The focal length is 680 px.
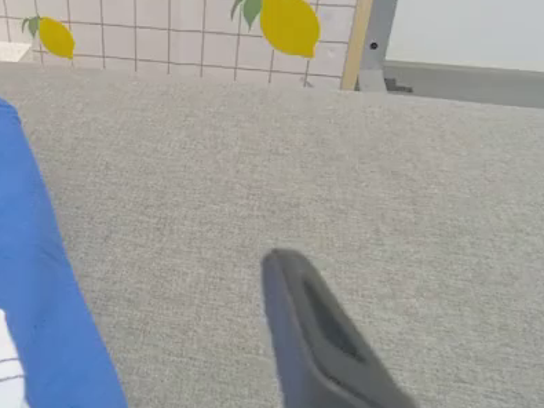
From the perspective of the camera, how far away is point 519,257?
33.3 cm

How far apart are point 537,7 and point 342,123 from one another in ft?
2.483

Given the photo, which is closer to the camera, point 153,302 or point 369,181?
point 153,302

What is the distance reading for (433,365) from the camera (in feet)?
0.903

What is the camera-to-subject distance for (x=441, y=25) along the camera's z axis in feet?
3.567

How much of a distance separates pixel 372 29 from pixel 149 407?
36.59 inches

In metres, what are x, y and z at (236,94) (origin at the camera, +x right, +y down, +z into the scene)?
(-0.023, -0.071, 0.450)

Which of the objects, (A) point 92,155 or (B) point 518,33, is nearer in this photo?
(A) point 92,155

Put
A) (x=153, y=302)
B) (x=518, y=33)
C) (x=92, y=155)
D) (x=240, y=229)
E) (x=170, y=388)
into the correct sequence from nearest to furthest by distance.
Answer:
1. (x=170, y=388)
2. (x=153, y=302)
3. (x=240, y=229)
4. (x=92, y=155)
5. (x=518, y=33)

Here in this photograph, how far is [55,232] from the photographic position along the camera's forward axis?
0.273 meters

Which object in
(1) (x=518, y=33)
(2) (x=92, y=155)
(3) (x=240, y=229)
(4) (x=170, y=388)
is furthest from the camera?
(1) (x=518, y=33)

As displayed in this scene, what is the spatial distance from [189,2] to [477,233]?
2.139ft

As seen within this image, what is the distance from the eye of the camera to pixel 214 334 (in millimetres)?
271

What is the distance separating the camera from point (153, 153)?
0.365 metres

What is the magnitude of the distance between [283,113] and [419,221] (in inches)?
4.74

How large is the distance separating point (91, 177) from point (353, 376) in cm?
27.6

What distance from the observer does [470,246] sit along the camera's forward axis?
1.096 feet

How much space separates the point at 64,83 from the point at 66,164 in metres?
0.109

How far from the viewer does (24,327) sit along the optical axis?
214 millimetres

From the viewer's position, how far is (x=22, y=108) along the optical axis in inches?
15.55

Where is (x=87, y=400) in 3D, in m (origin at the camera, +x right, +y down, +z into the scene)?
(-0.058, 0.064, 0.212)

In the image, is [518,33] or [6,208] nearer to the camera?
[6,208]

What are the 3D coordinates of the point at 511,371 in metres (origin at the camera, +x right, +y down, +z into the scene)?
(0.086, 0.062, 0.280)
